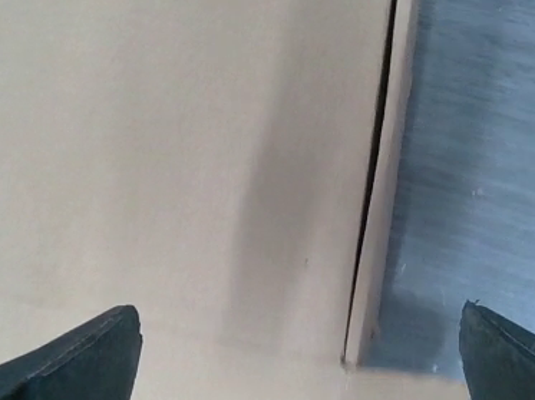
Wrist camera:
To reach the cardboard located at (x=126, y=98), the hand has to go left.
The camera sees the cardboard located at (x=126, y=98) at a depth of 21.7 centimeters.
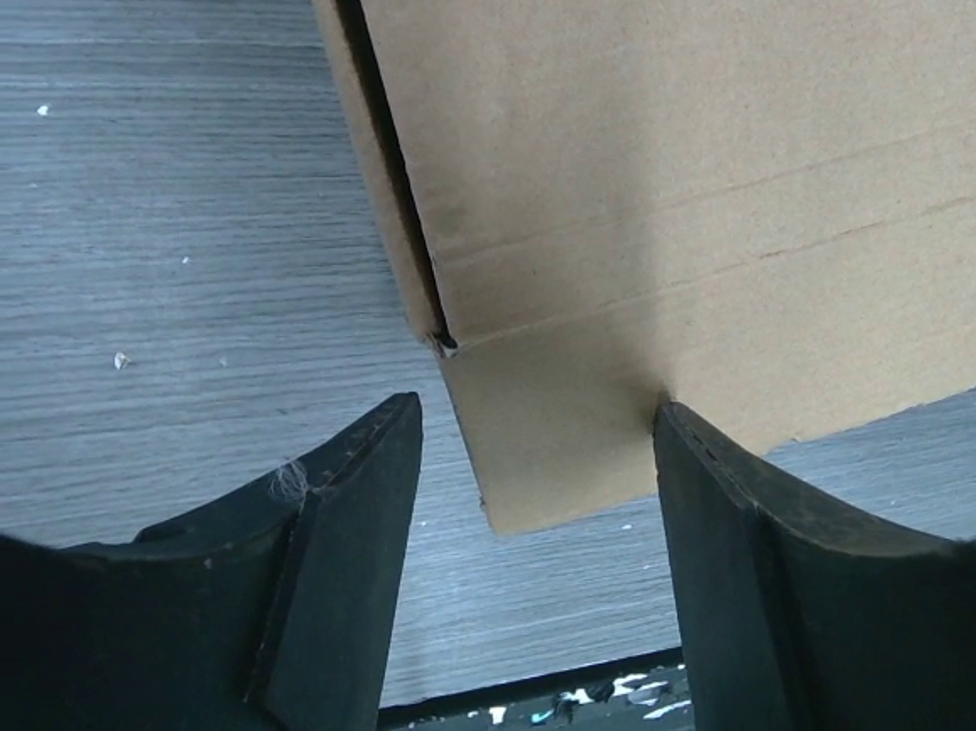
To reach the cardboard located at (x=748, y=173), the hand has to go right.
The camera sees the cardboard located at (x=748, y=173) at a depth of 13.2 centimeters.
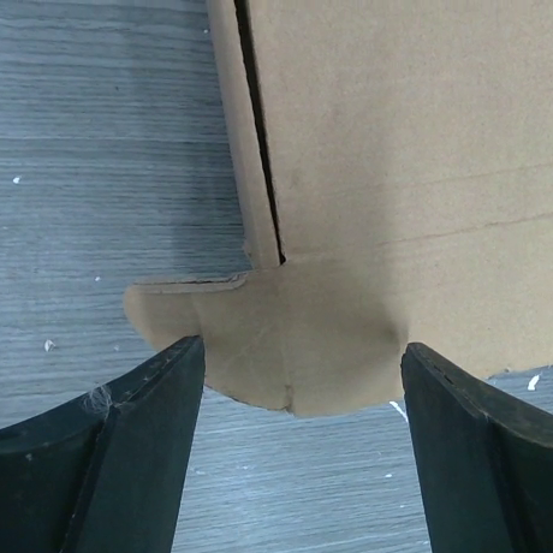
To reach the cardboard located at (x=475, y=161), the hand has to go right.
The camera sees the cardboard located at (x=475, y=161) at a depth of 14.3 centimeters.
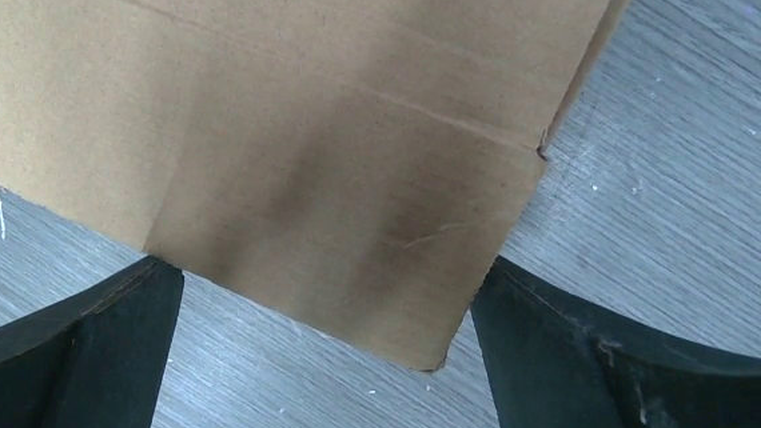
The camera sees the cardboard located at (x=294, y=82) at a depth of 11.3 centimeters.
